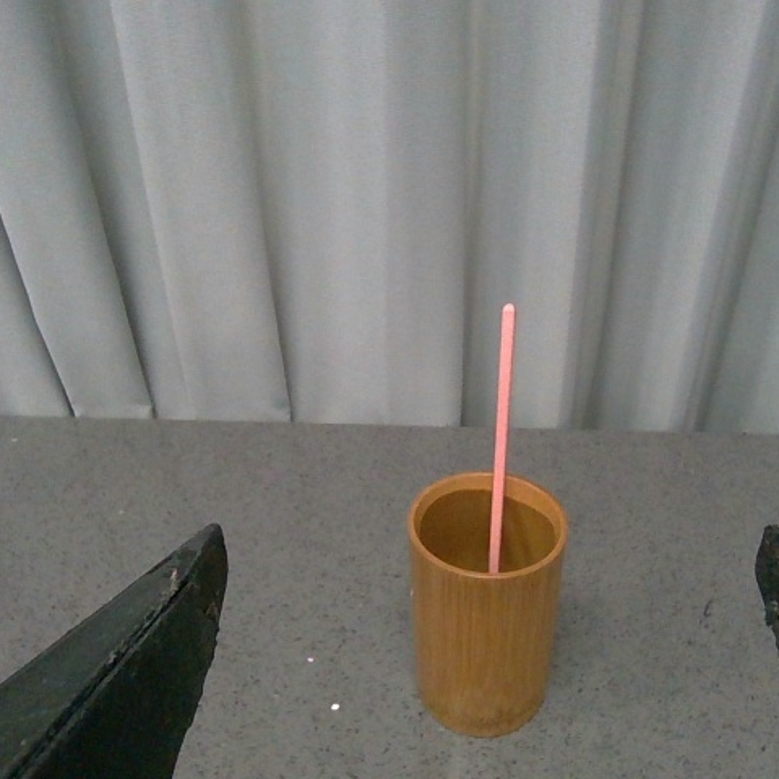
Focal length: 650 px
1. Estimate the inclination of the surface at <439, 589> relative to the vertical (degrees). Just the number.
1
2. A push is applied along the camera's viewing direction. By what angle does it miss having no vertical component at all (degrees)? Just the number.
30
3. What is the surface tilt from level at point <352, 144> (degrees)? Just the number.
89
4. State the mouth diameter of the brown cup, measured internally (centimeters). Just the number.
7.5
